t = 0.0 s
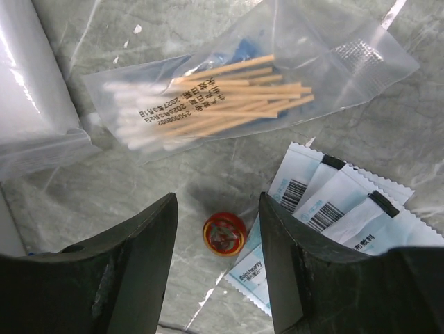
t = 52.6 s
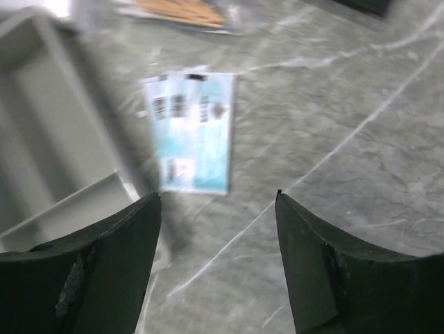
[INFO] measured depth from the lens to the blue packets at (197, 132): 24 cm
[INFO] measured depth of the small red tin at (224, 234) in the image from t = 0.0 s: 16 cm
